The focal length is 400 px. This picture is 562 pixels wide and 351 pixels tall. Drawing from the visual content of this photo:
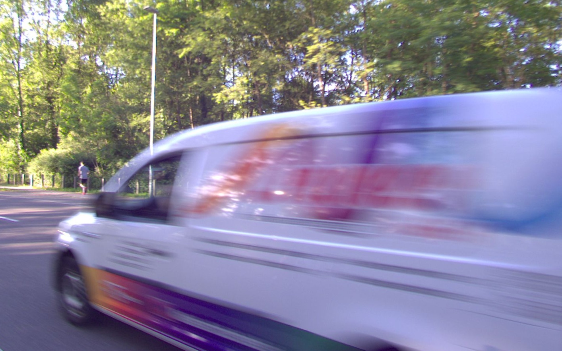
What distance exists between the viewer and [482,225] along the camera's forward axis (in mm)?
1622

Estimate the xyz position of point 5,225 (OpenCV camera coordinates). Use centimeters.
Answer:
(-701, 124, 950)

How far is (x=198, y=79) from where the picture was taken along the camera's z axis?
2418 cm

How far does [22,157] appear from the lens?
31.0 meters

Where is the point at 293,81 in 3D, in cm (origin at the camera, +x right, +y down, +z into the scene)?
(77, -656, 2844)

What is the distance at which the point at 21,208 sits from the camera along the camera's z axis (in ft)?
43.4

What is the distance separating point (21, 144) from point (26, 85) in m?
7.82

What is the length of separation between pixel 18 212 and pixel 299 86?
21.9 metres

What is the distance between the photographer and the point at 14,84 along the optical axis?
31.1 m

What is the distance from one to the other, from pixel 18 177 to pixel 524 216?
38.5 m

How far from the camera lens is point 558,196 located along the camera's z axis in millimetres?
1506

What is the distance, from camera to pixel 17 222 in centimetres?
990

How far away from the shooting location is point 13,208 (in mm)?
13267

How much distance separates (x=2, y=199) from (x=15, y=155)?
61.9 feet

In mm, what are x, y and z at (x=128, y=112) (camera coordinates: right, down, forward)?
(-8773, -3496, 21764)

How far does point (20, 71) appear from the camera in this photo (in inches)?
1132
